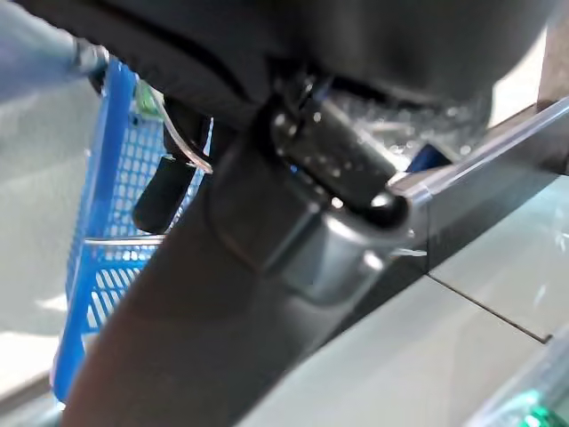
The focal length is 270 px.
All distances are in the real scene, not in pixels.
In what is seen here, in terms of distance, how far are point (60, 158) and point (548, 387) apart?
765 millimetres

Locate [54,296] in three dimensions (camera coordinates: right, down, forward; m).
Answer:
(-0.414, 0.125, 0.475)

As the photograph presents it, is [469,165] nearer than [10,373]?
No

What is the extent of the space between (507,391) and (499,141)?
70.5 centimetres

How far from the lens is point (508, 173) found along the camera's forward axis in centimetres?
81.4

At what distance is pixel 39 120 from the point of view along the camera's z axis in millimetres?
384

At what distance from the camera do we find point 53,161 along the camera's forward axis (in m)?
0.409

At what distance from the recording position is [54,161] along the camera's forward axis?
0.409 metres

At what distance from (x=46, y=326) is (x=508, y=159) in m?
1.202

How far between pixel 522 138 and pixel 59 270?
3.872 feet

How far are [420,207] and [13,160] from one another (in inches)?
32.23

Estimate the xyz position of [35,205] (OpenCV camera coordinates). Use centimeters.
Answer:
(-39.5, -3.3, 41.7)

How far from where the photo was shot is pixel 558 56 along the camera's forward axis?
85.7 cm

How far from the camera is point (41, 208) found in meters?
0.422

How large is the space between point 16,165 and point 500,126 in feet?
3.959

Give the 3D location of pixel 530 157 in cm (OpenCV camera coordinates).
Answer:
(76.9, -21.7, 83.0)

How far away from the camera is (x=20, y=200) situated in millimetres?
406

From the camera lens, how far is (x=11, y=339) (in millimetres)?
468

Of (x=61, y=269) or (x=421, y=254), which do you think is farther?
(x=421, y=254)

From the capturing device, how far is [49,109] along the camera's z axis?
386 millimetres

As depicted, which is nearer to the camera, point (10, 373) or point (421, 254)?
point (10, 373)
